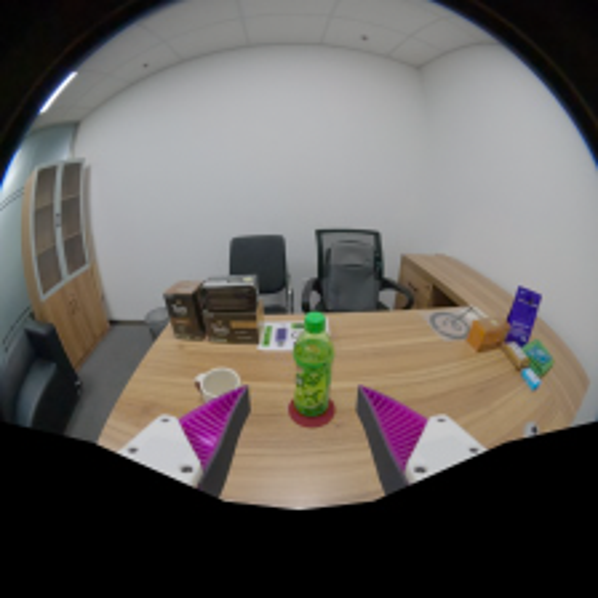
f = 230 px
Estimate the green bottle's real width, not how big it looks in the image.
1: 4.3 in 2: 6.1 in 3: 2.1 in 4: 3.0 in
3
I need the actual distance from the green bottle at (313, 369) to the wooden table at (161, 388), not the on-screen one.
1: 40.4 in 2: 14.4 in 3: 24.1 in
2
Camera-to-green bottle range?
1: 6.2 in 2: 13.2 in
2
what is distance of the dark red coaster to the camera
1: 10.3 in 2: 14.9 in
2
